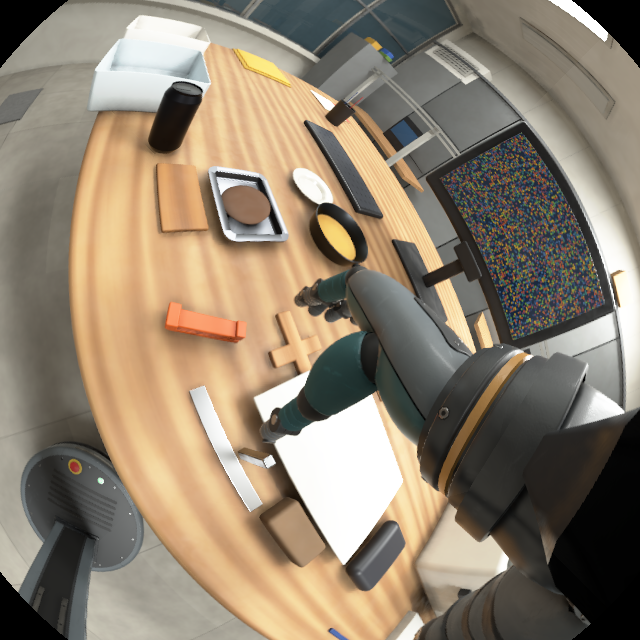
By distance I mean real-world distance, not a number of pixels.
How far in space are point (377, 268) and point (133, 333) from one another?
0.537 metres

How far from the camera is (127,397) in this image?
0.184 m

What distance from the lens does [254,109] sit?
0.503m

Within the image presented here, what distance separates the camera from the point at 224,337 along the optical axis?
10.79 inches

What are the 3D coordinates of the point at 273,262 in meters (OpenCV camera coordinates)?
(-0.073, -0.090, 0.374)

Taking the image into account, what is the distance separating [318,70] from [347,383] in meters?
3.388

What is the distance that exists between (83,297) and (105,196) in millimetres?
149

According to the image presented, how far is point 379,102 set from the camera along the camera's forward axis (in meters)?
2.440

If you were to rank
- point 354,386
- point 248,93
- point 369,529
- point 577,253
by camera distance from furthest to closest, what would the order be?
point 248,93 → point 577,253 → point 369,529 → point 354,386

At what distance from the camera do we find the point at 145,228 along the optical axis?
24.5cm

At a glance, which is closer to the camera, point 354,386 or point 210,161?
point 354,386

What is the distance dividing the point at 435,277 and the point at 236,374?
0.679m

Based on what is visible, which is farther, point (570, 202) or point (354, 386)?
point (570, 202)

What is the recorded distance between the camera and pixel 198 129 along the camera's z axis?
348mm

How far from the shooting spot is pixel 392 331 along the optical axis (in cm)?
9.2

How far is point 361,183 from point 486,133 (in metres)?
2.638

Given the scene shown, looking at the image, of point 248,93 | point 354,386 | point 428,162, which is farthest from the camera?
point 428,162

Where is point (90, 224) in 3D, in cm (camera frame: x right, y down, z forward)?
(-28.2, -11.7, 19.0)

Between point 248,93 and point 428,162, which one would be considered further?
point 428,162

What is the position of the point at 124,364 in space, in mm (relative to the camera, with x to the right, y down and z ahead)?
(-200, 45, 192)

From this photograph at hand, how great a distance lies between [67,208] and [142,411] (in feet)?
4.262

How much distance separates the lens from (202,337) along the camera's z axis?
26.3 cm

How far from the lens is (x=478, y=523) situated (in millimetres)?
37
